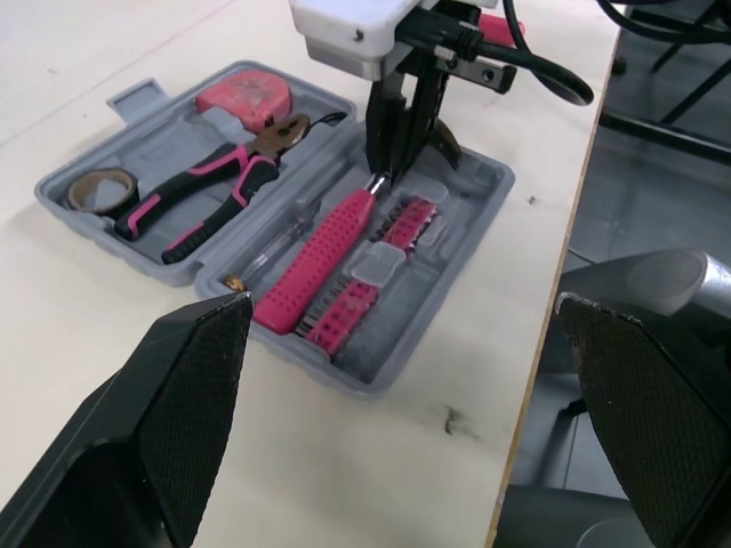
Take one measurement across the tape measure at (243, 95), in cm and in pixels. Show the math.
Physical span ≈ 6.3 cm
Endpoints: (213, 84), (290, 113)
Apparent span = √((290 − 213)² + (113 − 84)²) = 82 px
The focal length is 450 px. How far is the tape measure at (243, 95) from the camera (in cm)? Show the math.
Distance from the camera = focal length × physical span ÷ apparent span = 450 × 6.3 ÷ 82 = 34.6 cm
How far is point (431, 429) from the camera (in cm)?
21.8
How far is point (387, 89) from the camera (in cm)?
25.3
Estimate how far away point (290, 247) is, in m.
0.268
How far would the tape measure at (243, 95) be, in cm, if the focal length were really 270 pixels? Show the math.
Distance from the camera = focal length × physical span ÷ apparent span = 270 × 6.3 ÷ 82 = 20.7 cm
